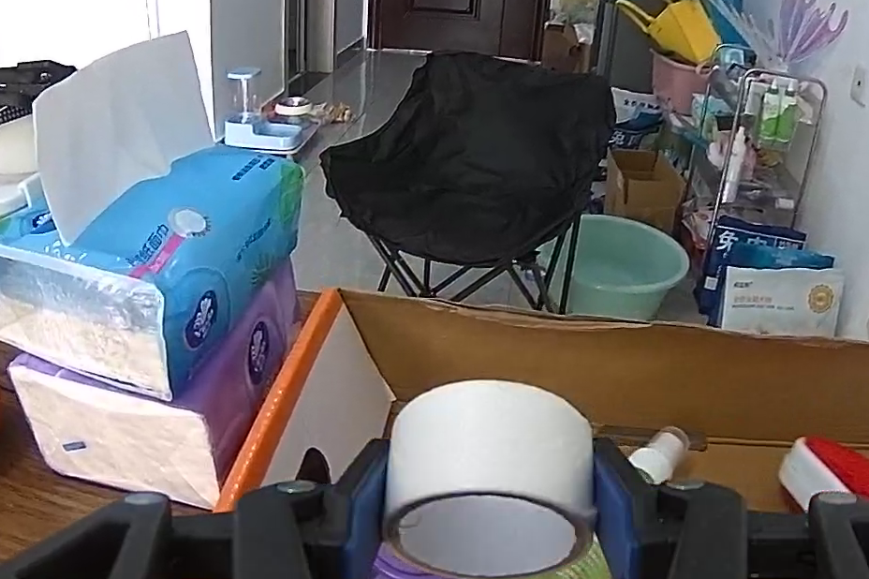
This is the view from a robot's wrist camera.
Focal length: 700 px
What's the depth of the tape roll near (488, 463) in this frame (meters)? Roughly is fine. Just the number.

0.12

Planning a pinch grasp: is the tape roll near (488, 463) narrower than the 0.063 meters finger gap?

Yes

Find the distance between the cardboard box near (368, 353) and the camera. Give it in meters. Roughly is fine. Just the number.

0.33

